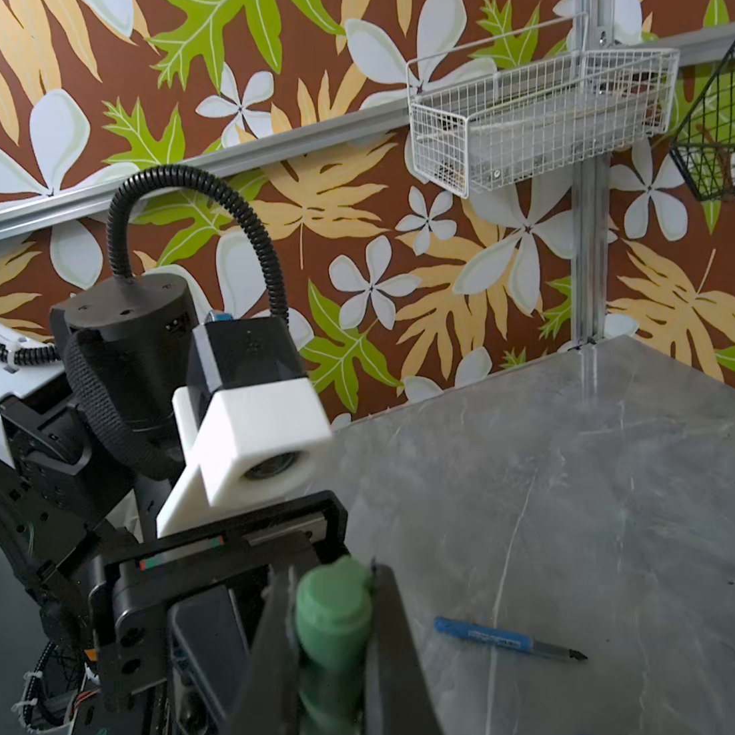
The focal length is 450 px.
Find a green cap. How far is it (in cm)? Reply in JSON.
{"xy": [336, 607], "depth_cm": 7.3}
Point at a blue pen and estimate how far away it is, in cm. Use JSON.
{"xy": [460, 629], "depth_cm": 40.6}
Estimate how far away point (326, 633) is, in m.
0.071
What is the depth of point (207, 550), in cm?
16.6
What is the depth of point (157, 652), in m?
0.156
